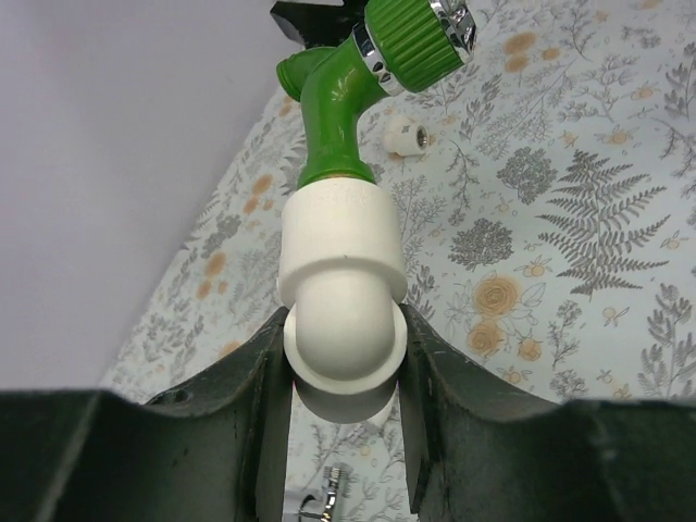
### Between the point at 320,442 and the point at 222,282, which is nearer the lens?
the point at 320,442

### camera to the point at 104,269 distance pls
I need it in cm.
62.0cm

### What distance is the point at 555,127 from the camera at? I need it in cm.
44.2cm

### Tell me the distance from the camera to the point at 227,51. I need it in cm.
75.8cm

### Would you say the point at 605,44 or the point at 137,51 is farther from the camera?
the point at 137,51

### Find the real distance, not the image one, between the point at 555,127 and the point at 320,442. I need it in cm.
39.3cm

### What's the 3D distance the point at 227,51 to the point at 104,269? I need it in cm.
43.4cm

